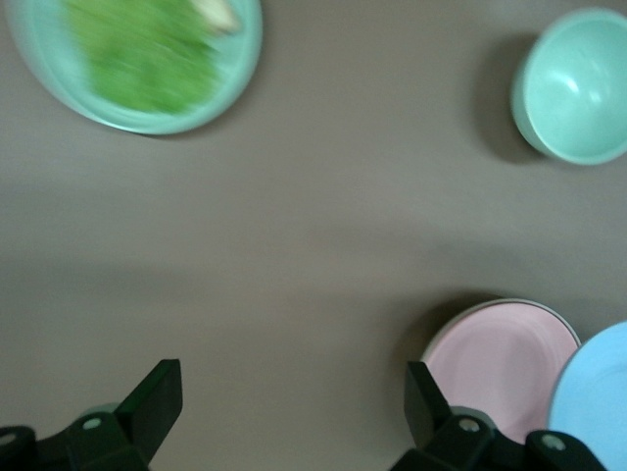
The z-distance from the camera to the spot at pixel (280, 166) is 14.9in.
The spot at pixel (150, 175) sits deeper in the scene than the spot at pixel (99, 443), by 10.5in.
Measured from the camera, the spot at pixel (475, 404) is 16.3in away.
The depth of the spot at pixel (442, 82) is 15.2in.
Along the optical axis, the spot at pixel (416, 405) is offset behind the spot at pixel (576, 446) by 1.4in.
